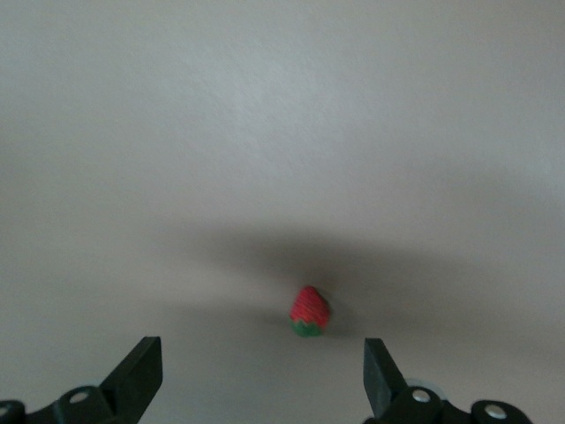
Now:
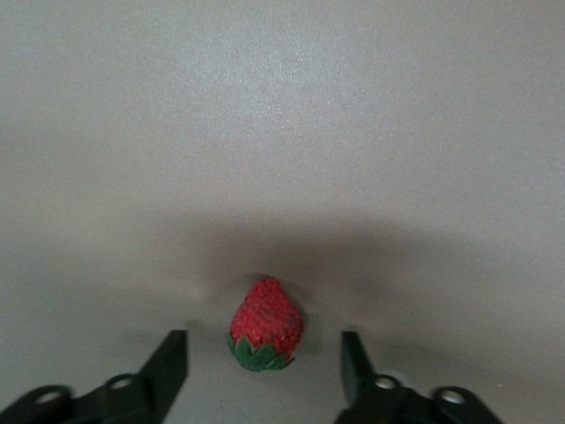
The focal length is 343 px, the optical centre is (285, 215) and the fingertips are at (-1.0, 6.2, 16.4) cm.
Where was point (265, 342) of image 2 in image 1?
[312, 321]
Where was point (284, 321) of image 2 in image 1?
[321, 310]
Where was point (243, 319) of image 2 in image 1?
[297, 309]
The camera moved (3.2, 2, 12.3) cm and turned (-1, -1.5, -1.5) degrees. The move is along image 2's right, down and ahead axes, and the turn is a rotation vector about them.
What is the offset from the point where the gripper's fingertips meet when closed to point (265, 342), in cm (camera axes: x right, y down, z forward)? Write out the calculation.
In image 1: (312, 321)
Lens distortion: small
With the camera's turn undone = (312, 321) rotated by (1, 1.5, 1.5) degrees = (318, 315)
Disparity in x = 318 − 265 = 53 px
Pixels from centre = 318 − 285 = 33 px
Depth = (focal length × move right − pixels from centre × move ahead) ÷ disparity = (343 × 3.2 − 33 × 12.3) ÷ 53 = (1097.6 − 405.9) ÷ 53 = 691.7 ÷ 53 = 13.1 cm
Right of the camera = (x − centre x) × depth ÷ focal length = (265 − 285) × 13.1 ÷ 343 = -0.8 cm
Down from the camera = (y − centre y) × depth ÷ focal length = (342 − 215) × 13.1 ÷ 343 = 4.9 cm
Offset = (right, down, depth) − fingertips = (-0.8, 4.9, 13.1) − (-1.0, 6.2, 16.4) = (0.2, -1.3, -3.3) cm
Between the fingers? maybe
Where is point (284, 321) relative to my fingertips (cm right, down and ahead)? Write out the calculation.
In image 1: (321, 310)
Lens distortion: small
With the camera's turn undone = (321, 310) rotated by (1, 1.5, 1.5) degrees = (327, 305)
Disparity in x = 327 − 284 = 43 px
Pixels from centre = 327 − 285 = 42 px
Depth = (focal length × move right − pixels from centre × move ahead) ÷ disparity = (343 × 3.2 − 42 × 12.3) ÷ 43 = (1097.6 − 516.6) ÷ 43 = 581 ÷ 43 = 13.5 cm
Right of the camera = (x − centre x) × depth ÷ focal length = (284 − 285) × 13.5 ÷ 343 = 0.0 cm
Down from the camera = (y − centre y) × depth ÷ focal length = (321 − 215) × 13.5 ÷ 343 = 4.2 cm
Offset = (right, down, depth) − fingertips = (0.0, 4.2, 13.5) − (-1.0, 6.2, 16.4) = (1.0, -2.0, -2.9) cm
Between the fingers? no
